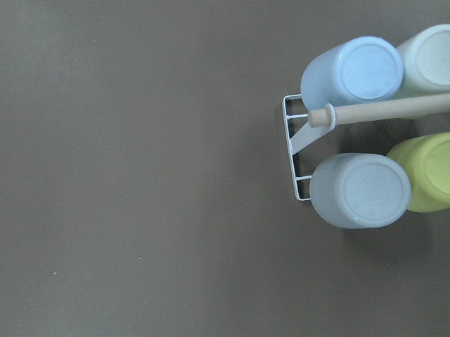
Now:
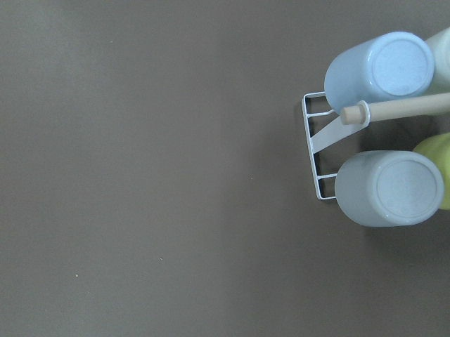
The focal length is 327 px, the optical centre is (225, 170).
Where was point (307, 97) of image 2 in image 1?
[287, 99]
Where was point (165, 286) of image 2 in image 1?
[143, 285]
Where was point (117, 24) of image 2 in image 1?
[99, 22]
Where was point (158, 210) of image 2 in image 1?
[138, 210]
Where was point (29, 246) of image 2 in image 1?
[8, 243]
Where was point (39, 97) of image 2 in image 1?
[20, 95]
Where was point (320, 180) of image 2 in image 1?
[298, 181]
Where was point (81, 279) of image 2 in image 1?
[60, 277]
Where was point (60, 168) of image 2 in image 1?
[40, 166]
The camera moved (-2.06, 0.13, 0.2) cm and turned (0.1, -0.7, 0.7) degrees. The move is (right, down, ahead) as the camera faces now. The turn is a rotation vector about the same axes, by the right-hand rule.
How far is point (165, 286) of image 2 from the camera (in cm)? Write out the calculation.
Match in image 1: (143, 285)
Lens distortion: small
Without the rotation = (143, 285) rotated by (-0.1, 0.7, -0.7) degrees = (149, 286)
Shift in x = 149 - 165 = -16 px
Pixels from centre = 149 - 225 = -76 px
Depth = (focal length * move right - pixels from centre * move ahead) / shift = (327 * (-2.06) - (-76) * 0.2) / (-16) = (-673.62 - (-15.2)) / (-16) = -658.42 / (-16) = 41.2 cm
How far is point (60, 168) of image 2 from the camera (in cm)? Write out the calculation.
Match in image 1: (40, 166)
Lens distortion: small
Without the rotation = (40, 166) rotated by (-0.1, 0.7, -0.7) degrees = (45, 169)
Shift in x = 45 - 60 = -15 px
Pixels from centre = 45 - 225 = -180 px
Depth = (focal length * move right - pixels from centre * move ahead) / shift = (327 * (-2.06) - (-180) * 0.2) / (-15) = (-673.62 - (-36)) / (-15) = -637.62 / (-15) = 42.5 cm
